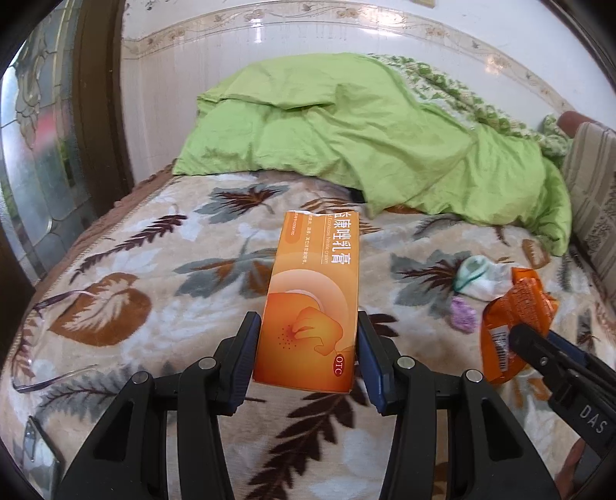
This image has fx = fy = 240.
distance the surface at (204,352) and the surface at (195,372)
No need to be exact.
Roughly 12 centimeters.
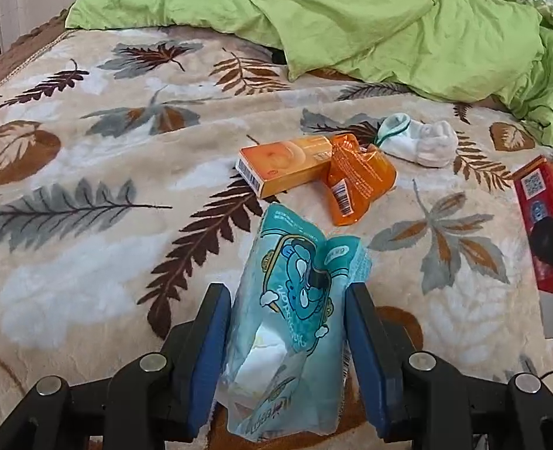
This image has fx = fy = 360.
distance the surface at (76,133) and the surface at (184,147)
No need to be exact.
Roughly 13 centimeters.
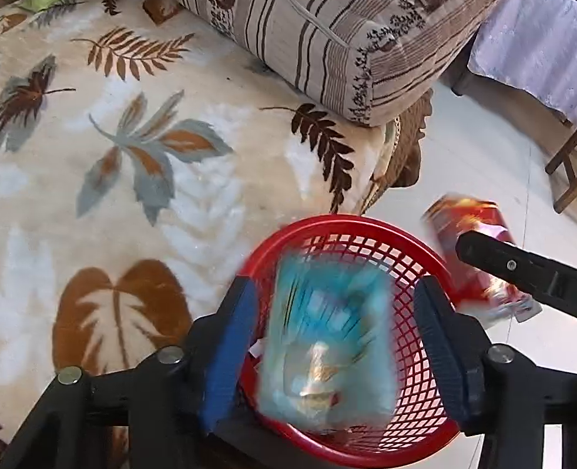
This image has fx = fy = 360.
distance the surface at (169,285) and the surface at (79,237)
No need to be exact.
Roughly 8 centimeters.
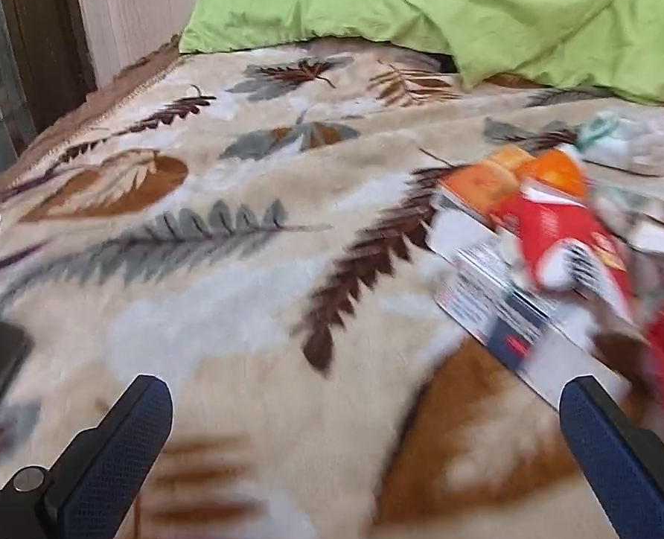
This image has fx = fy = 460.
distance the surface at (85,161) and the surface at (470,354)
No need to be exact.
Roughly 42 centimeters.
